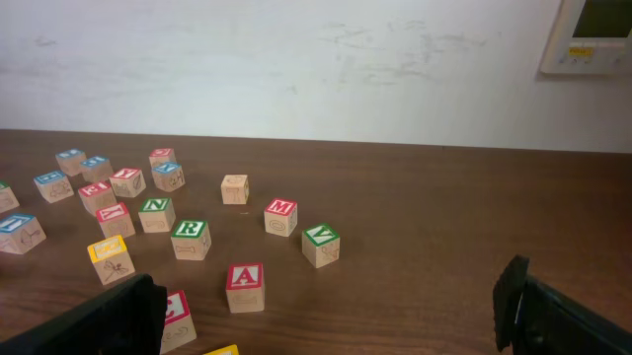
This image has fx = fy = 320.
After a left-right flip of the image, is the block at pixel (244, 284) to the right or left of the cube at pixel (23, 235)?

left

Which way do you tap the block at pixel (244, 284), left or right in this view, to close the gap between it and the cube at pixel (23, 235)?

left

